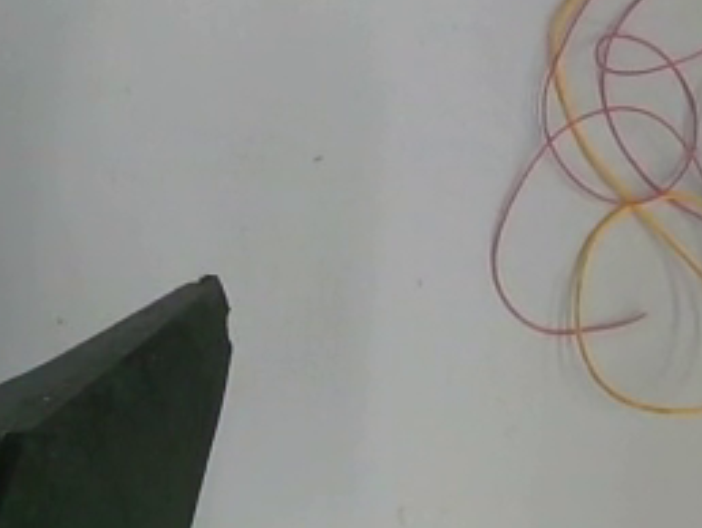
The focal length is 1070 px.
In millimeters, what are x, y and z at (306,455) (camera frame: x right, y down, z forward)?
(-14, 63, 367)

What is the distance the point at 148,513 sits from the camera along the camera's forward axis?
0.414 feet

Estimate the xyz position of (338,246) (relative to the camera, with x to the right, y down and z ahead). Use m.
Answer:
(-0.003, -0.007, 0.377)

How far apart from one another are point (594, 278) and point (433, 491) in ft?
0.321

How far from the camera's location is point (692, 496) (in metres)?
0.395

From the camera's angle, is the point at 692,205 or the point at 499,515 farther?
the point at 692,205

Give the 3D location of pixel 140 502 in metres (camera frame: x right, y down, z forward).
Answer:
(-0.022, 0.026, 0.123)

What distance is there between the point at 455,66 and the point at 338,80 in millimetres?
45

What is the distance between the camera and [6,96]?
0.358 m

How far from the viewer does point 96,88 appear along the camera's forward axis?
36.4 centimetres

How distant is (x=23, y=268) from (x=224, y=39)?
100 millimetres

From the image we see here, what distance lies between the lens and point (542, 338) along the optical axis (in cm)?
38.9

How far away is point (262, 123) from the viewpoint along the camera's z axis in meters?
0.375

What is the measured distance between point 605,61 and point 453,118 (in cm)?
6.9

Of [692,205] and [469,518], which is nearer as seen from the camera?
[469,518]

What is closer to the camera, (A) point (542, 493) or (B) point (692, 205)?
(A) point (542, 493)

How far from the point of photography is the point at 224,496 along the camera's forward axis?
360 millimetres

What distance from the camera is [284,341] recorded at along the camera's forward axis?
369 millimetres

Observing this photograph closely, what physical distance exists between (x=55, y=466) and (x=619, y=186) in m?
0.330

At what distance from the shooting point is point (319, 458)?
1.205 feet

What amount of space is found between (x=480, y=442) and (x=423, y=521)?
33 millimetres
